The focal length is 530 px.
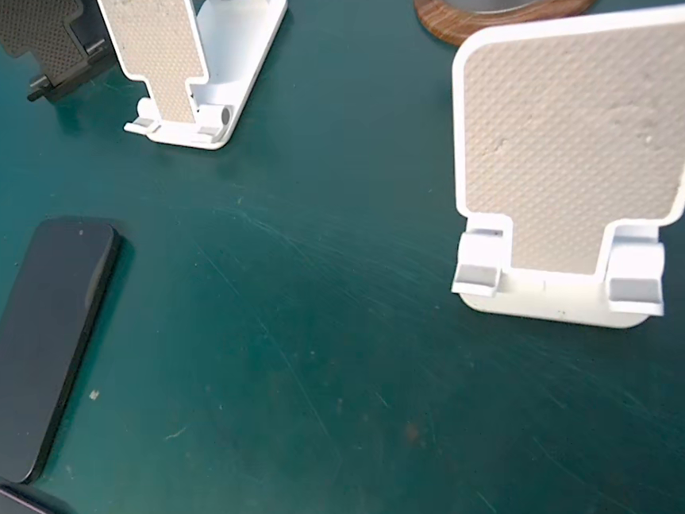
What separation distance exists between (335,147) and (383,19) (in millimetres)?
81

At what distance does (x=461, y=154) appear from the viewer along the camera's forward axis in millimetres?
198

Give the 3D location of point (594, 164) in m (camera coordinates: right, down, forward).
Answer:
(0.075, -0.026, 0.190)

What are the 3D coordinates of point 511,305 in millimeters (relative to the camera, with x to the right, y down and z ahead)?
(63, 18, 230)

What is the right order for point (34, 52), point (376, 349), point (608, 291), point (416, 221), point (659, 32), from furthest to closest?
point (34, 52) → point (416, 221) → point (376, 349) → point (608, 291) → point (659, 32)

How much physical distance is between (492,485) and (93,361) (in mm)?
205

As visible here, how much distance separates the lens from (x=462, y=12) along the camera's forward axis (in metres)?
0.296

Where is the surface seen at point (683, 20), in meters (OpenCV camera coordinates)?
(0.081, -0.054, 0.157)

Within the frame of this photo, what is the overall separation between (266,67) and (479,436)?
0.755ft

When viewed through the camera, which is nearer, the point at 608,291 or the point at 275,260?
the point at 608,291

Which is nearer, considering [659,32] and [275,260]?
[659,32]

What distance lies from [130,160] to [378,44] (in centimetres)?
16.5

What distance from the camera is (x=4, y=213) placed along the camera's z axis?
34.8cm

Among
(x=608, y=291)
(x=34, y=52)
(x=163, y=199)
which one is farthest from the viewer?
(x=34, y=52)

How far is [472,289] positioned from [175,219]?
169 millimetres

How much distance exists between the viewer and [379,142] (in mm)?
289

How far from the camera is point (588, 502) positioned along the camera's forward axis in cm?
20.4

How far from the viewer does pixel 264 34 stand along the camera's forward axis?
0.331 m

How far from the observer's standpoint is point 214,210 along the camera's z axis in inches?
11.73

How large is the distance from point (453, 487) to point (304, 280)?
10.7 centimetres

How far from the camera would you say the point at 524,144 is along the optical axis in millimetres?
190

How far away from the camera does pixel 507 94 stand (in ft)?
0.589

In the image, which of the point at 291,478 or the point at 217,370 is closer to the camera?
the point at 291,478
